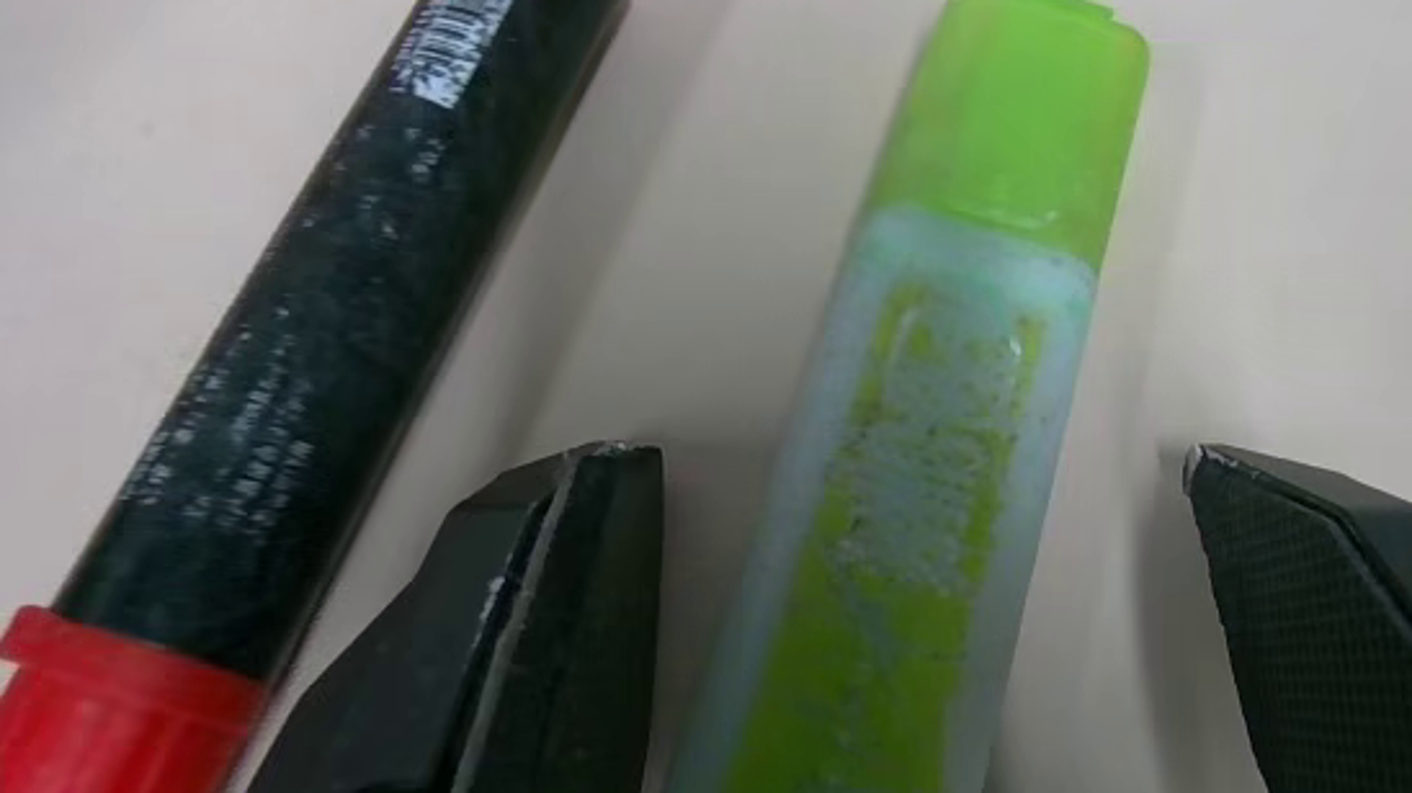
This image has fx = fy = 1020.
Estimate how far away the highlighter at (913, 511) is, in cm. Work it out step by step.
Real size ~ 2.5 cm
Edges: (773, 478), (1036, 540)
Size in pixels = sqrt((1036 - 773)**2 + (540 - 478)**2) = 270 px
Distance = focal length * real size / size in pixels = 1020 * 2.5 / 270 = 9.4 cm
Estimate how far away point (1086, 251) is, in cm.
10.2
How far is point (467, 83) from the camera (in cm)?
10.1
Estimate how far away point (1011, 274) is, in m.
0.098
